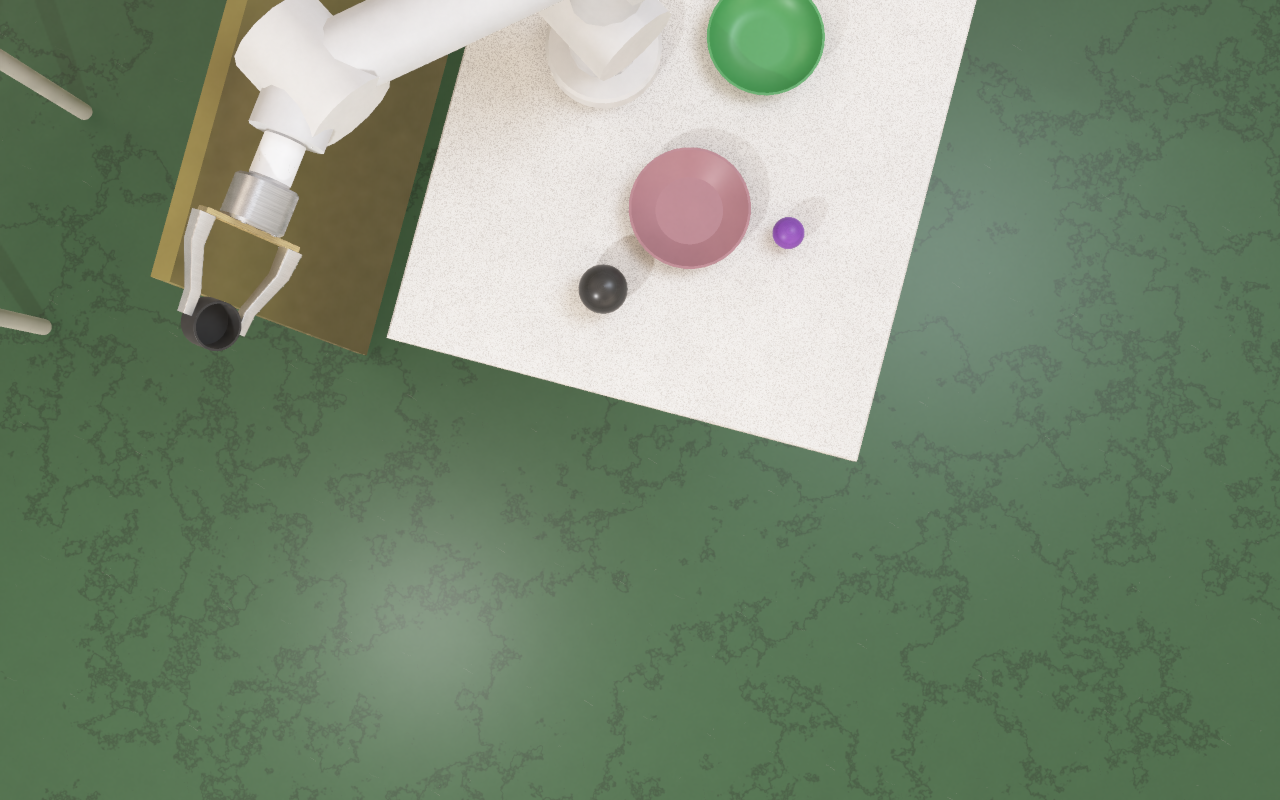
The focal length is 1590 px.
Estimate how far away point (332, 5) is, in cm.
192.8
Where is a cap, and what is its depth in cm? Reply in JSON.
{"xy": [212, 324], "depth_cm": 155.3}
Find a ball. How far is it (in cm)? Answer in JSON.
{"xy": [788, 233], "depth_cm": 180.8}
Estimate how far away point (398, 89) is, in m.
2.43
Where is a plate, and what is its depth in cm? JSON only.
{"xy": [689, 208], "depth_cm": 184.2}
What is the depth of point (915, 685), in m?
2.71
